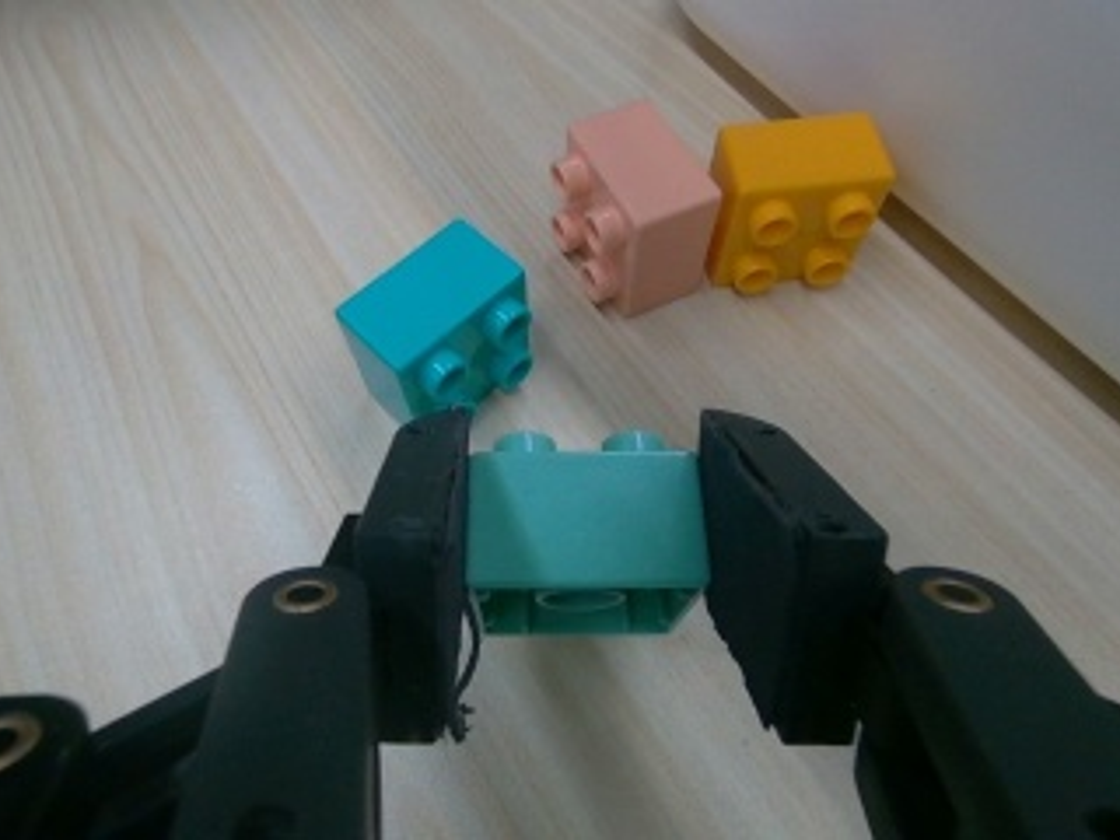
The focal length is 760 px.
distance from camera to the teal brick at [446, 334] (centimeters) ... 13.8
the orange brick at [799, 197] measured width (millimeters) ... 32
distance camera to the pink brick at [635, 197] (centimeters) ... 14.9
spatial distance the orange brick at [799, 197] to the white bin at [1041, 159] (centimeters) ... 4.1
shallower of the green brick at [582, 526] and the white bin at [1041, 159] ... green brick
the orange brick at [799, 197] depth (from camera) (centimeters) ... 15.0
